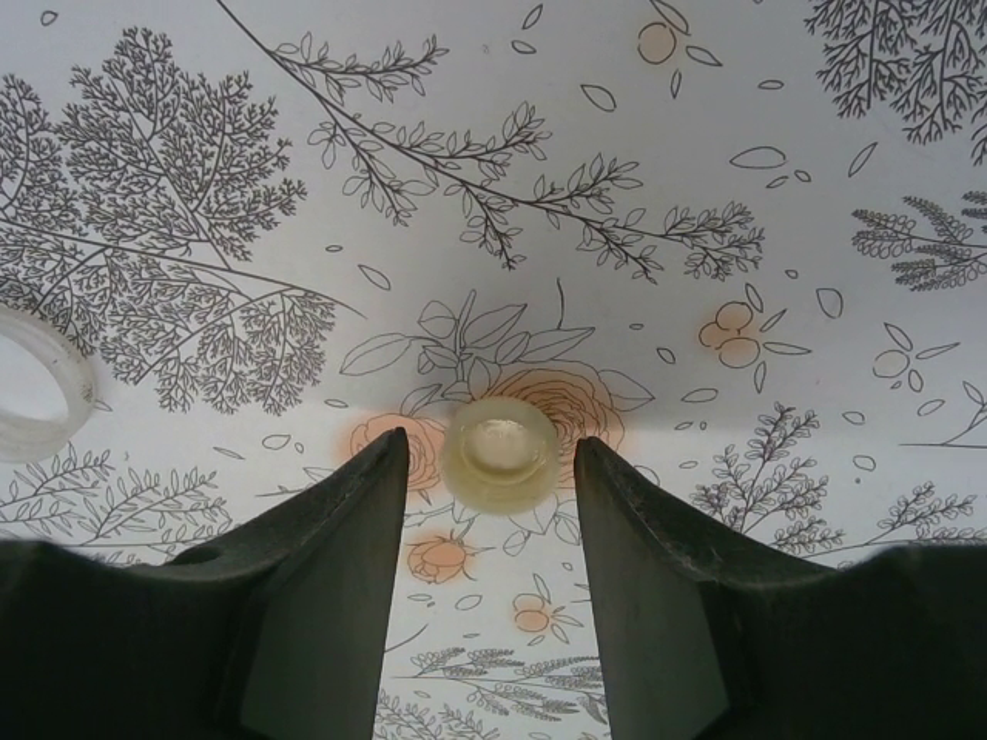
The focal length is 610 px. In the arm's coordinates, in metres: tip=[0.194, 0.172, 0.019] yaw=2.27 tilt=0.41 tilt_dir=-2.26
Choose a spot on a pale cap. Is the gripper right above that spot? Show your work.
Pale cap: at (497, 450)
Spot straight below the gripper: (491, 433)
Offset right in the image ≈ 0.002 m
Offset up in the image ≈ -0.004 m
Image right, in the arm's axes = (cos(yaw), sin(yaw)) = (cos(2.27), sin(2.27)) = (-0.644, 0.765)
Image up, in the arm's axes = (-sin(yaw), cos(yaw)) = (-0.765, -0.644)
Move = offset right × image right + offset up × image up = 0.002 × (-0.644, 0.765) + (-0.004) × (-0.765, -0.644) = (0.002, 0.004) m
New position = tip + move = (0.194, 0.172) + (0.002, 0.004) = (0.196, 0.176) m
Distance to move = √(0.002² + 0.004²) = 0.004 m
Lined up (within 0.02 m)? 0.004 < 0.02, so yes
